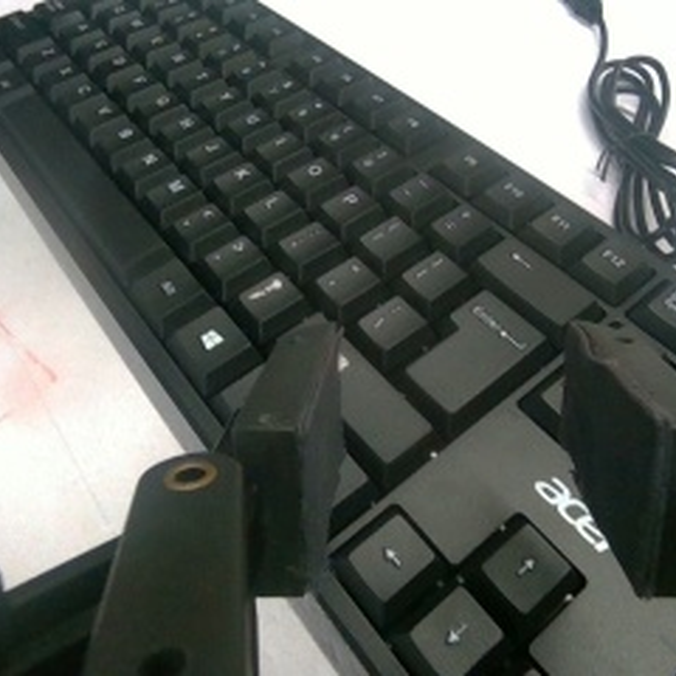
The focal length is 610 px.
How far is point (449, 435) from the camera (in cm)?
14.3
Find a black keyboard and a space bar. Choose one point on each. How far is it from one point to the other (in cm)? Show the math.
Black keyboard: pixel (260, 195), depth ≈ 19.2 cm
Space bar: pixel (99, 209), depth ≈ 19.0 cm
Gap in the image plane ≈ 5.0 cm
Depth gap = 19.2 - 19.0 = 0.2 cm
Total distance = sqrt(gap in the image plane^2 + depth gap^2) = sqrt(5.0^2 + 0.2^2) = 5.0 cm
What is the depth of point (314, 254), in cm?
17.2
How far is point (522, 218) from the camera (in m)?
0.181
